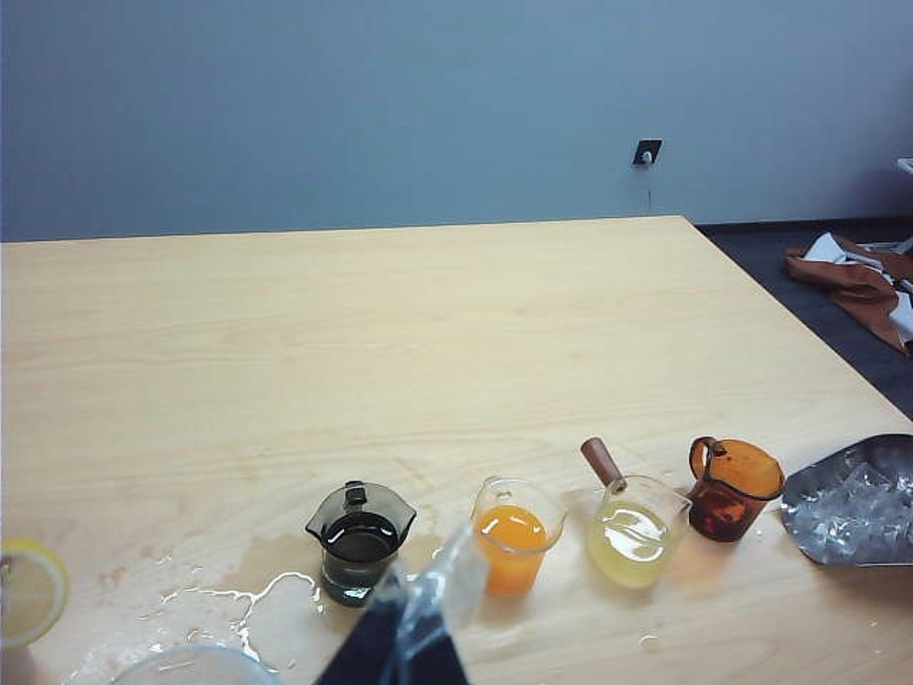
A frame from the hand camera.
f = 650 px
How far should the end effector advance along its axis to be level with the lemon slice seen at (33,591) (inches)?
5.8

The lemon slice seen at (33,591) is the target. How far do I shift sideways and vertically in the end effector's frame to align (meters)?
0.201 to the left / 0.175 down

